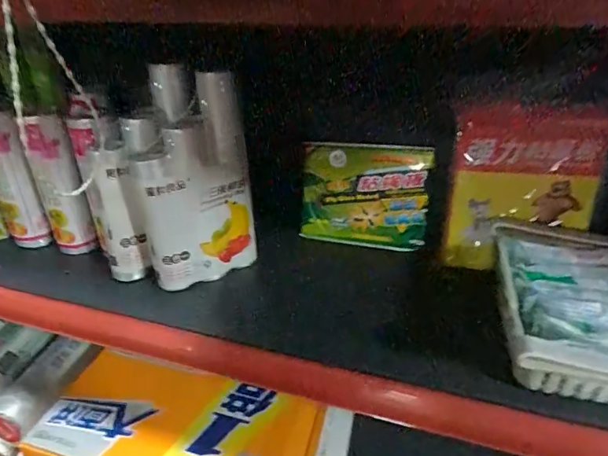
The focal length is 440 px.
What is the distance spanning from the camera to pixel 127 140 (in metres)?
0.536

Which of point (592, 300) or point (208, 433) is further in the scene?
point (208, 433)

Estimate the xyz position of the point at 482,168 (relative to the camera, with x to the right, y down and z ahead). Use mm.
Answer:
(210, -70, 543)

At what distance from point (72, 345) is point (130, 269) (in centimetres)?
36.2

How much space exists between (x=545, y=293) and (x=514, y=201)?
0.140m

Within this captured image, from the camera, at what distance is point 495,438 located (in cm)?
41.6

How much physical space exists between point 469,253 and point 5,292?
23.23 inches

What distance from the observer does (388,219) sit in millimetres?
617

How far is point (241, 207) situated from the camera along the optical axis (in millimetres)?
548

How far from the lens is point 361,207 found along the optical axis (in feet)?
2.065

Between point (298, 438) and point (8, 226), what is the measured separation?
0.539 m

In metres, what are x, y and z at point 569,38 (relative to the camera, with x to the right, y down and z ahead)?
(0.267, -0.191, 0.470)

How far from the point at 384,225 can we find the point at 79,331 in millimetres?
422

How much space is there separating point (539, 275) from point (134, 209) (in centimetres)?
45.2

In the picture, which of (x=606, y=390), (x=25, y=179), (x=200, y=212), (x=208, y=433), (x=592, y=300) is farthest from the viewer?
(x=208, y=433)

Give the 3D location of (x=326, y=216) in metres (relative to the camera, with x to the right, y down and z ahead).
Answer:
(0.032, -0.017, 0.656)

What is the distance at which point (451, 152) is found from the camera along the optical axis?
55.2cm

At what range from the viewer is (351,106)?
0.571m

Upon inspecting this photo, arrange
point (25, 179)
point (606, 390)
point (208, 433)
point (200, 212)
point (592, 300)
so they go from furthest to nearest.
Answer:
point (208, 433) > point (25, 179) > point (200, 212) > point (592, 300) > point (606, 390)

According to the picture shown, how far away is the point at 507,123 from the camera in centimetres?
51.8

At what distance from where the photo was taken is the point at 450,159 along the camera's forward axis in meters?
0.556

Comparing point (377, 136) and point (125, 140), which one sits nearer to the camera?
point (125, 140)

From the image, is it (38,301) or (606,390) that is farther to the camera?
(38,301)
